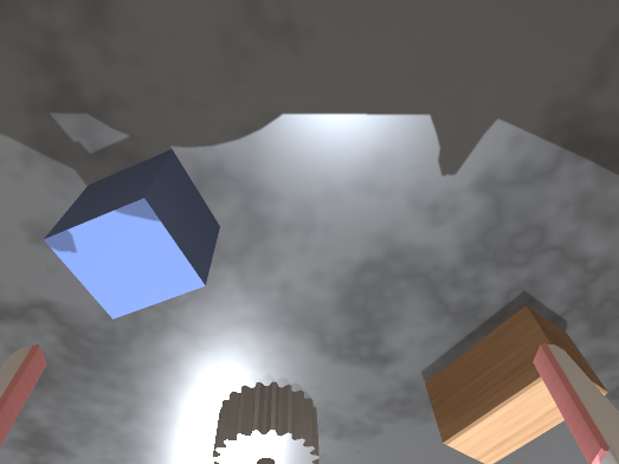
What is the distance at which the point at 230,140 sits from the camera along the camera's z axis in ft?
0.40

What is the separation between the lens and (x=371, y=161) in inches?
4.94

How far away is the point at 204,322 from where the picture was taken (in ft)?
0.51

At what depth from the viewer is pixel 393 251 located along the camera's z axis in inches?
5.61

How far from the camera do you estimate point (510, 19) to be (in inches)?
4.19

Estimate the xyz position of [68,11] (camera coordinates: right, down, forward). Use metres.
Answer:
(-0.055, -0.051, 0.102)

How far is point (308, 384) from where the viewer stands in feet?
0.57

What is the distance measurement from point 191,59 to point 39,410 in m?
0.15

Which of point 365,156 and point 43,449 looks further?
point 43,449

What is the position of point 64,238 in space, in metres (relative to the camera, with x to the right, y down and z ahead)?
(-0.056, 0.001, 0.104)

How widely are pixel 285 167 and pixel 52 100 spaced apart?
0.06 meters

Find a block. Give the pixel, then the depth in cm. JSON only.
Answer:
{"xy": [501, 390], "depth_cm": 14.7}

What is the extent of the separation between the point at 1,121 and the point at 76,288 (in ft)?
0.18

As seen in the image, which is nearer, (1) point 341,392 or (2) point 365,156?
(2) point 365,156

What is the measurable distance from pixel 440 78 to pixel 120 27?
7.8 cm

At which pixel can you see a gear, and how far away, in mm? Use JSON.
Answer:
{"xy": [266, 438], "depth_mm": 160}

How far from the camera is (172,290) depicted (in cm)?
11.3

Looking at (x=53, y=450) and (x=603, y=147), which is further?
(x=53, y=450)

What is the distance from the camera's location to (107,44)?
0.348ft
